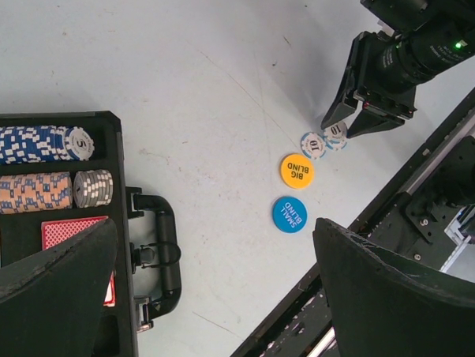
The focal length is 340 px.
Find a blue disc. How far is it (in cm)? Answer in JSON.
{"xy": [289, 212], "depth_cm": 46.8}
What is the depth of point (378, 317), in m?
0.089
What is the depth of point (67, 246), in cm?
10.8
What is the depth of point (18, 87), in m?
0.419
